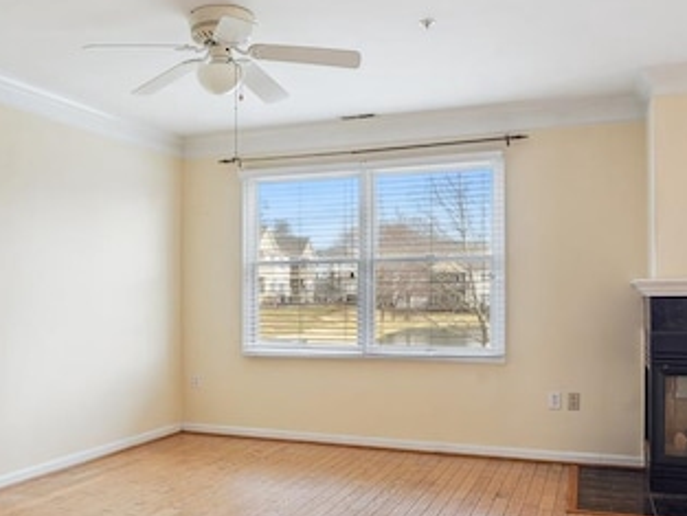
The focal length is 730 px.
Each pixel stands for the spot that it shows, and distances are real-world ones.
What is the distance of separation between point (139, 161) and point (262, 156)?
3.34 ft

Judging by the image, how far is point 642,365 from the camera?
5.21m

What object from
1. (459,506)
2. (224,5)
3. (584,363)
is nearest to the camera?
(224,5)

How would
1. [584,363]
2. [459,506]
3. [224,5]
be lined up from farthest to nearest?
[584,363]
[459,506]
[224,5]

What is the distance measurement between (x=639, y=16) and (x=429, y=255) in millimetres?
2320

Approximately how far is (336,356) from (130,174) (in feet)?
7.13

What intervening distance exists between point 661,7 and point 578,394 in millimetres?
2648

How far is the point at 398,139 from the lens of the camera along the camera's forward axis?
5.76 m

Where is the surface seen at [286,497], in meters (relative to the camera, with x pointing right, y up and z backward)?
(-0.34, -1.42, -4.24)

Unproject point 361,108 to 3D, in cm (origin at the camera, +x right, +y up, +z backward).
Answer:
(10, 108, -546)

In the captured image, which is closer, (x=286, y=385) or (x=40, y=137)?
(x=40, y=137)

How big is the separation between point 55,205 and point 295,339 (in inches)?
87.8

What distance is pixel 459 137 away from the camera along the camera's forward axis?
5.65m

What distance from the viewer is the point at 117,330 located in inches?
211

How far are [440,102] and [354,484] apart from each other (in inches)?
106

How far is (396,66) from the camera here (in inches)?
176

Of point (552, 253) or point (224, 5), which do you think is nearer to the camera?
point (224, 5)

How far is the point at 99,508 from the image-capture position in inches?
153

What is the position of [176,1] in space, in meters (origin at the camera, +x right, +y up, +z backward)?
(-0.77, 1.16, -3.31)

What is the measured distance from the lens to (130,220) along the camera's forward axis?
5574 mm

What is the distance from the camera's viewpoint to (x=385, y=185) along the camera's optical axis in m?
5.84

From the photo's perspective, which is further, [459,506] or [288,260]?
[288,260]

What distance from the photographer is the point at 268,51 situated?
3306 millimetres
